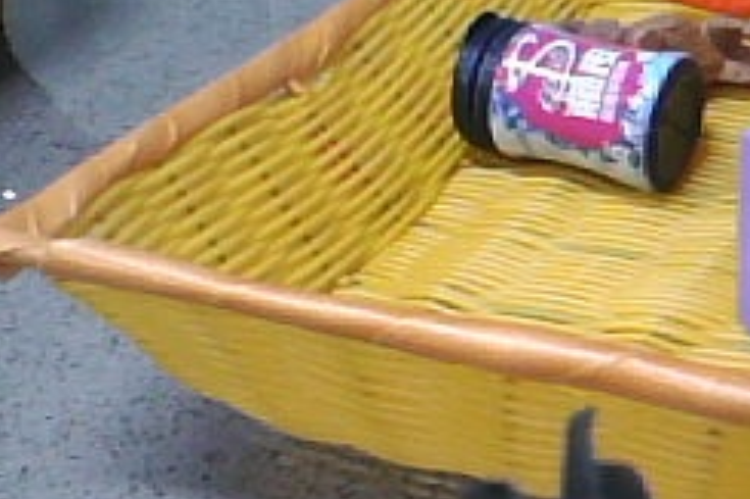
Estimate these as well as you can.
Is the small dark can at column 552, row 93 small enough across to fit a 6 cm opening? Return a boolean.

True

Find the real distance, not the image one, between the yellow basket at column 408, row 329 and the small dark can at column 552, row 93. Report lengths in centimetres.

19.5

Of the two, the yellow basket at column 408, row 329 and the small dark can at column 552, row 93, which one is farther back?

small dark can

